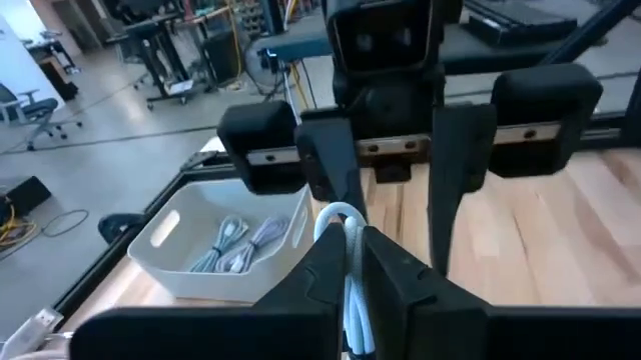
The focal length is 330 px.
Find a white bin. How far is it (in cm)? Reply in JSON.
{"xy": [176, 236], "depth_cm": 43.2}
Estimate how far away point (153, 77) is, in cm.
390.8
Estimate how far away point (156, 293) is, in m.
0.41
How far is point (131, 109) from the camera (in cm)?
408.9
